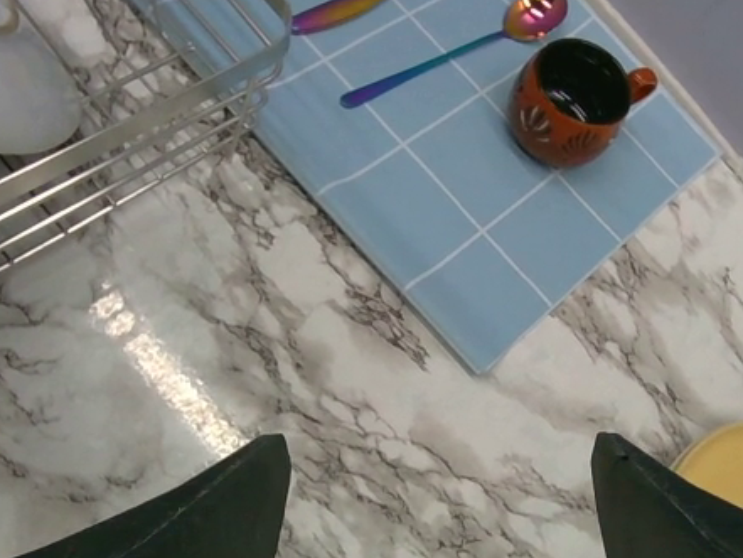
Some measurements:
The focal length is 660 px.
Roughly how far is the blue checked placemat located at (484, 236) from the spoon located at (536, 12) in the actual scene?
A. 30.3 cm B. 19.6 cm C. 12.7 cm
B
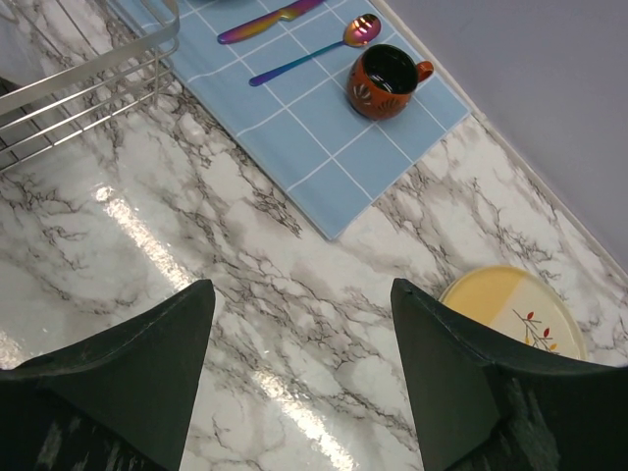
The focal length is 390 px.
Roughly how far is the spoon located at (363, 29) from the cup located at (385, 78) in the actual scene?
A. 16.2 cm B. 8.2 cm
B
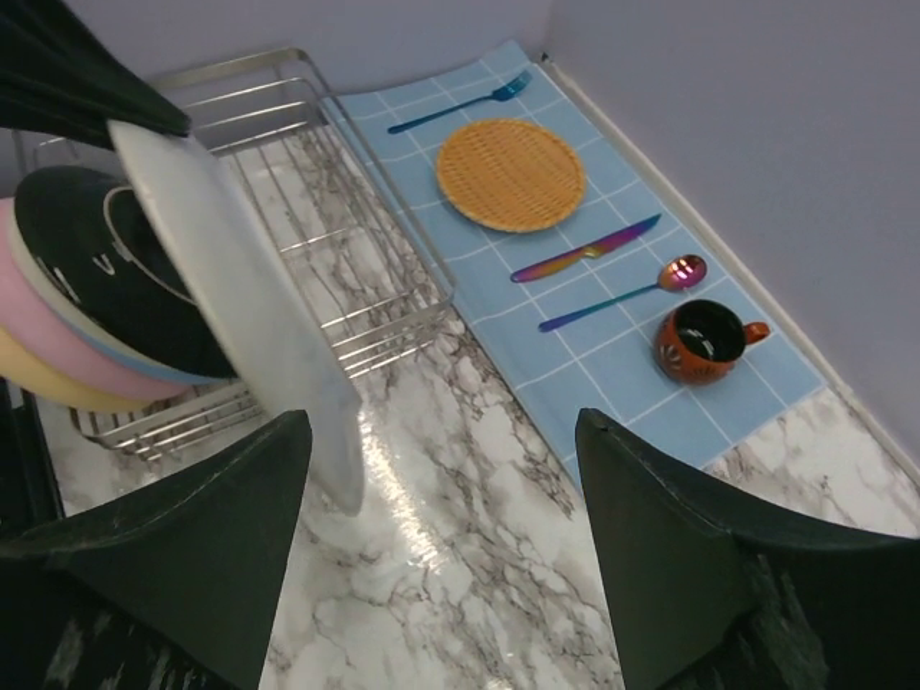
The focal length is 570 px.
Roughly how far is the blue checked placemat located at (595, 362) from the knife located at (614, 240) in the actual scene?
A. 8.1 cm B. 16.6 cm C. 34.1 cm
B
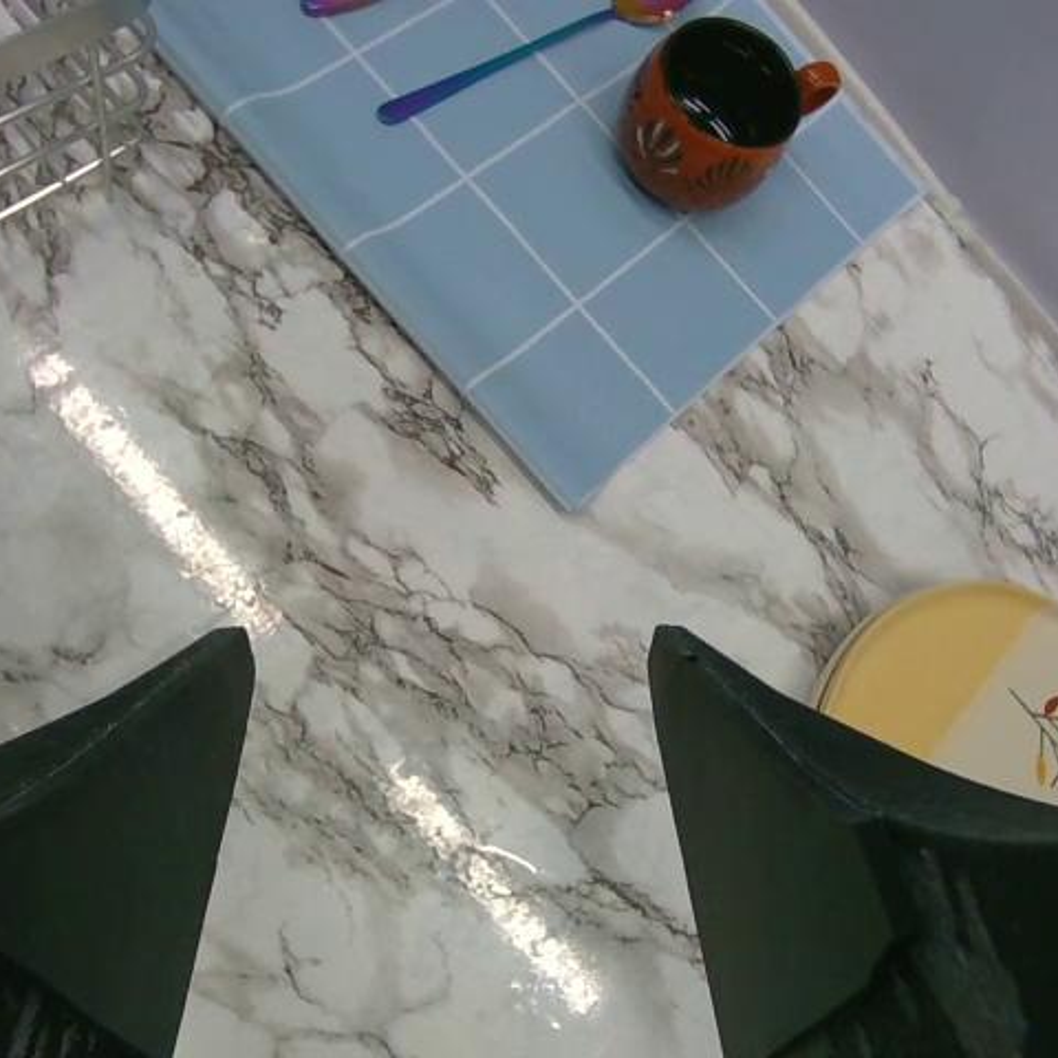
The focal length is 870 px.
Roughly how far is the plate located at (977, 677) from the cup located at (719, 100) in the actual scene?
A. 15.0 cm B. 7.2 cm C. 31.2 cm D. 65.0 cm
C
